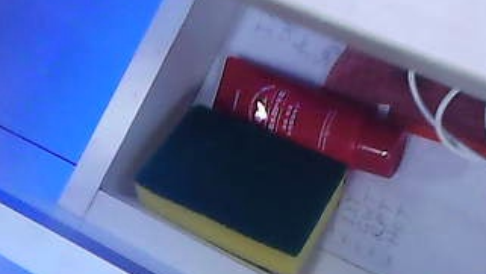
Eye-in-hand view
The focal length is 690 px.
> Turn the image upside down: which of the sponge or the red bottle seen at [320, 120] would now appear lower?
The red bottle.
> After releasing the red bottle seen at [320, 120], which way in the camera image should the wrist move to get to the sponge, right or left?
Left.
> Viewing this photo on a small screen that starts at the top and scrolls down, which of the sponge or the red bottle seen at [320, 120] comes into view first?
The red bottle.
> Suppose the red bottle seen at [320, 120] stays put and the sponge gets nudged away from it. Seen from the camera, does the sponge slide right or left?
Left.
